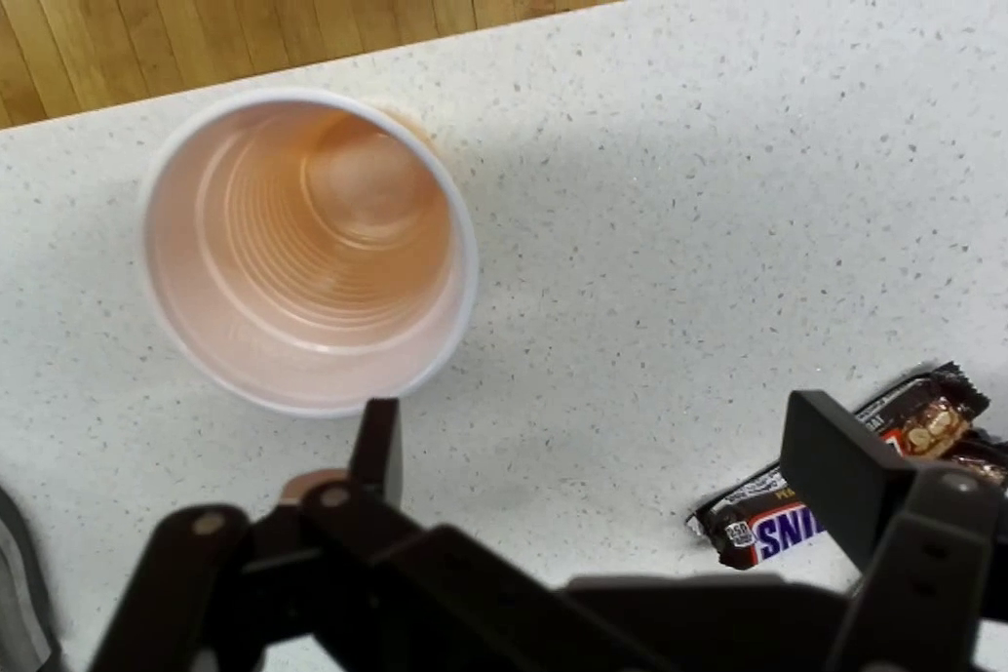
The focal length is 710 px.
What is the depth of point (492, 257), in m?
0.31
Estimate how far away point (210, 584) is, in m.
0.09
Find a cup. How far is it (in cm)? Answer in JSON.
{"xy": [311, 252], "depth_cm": 28.4}
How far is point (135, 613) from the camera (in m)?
0.09
